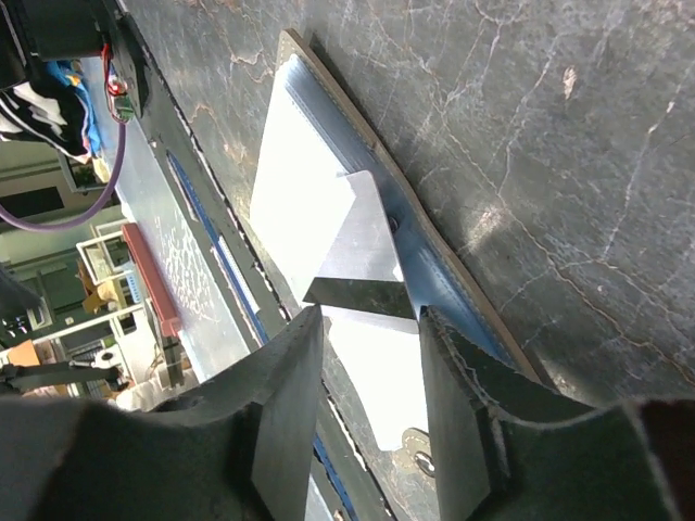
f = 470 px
> What's the distance to the surface at x=616, y=27 from the camera position? (Unit: cm) Answer in JSON.
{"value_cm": 8}
> What's the distance to the surface at x=449, y=331 from the camera position? (Unit: cm) Answer in JSON.
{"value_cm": 12}
> Which one is deeper in the image, the surface at x=572, y=68 or the surface at x=74, y=329? Answer in JSON.
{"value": "surface at x=74, y=329"}
> From this vantage point, how far off is the surface at x=285, y=139? (Unit: cm) Answer in JSON.
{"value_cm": 18}
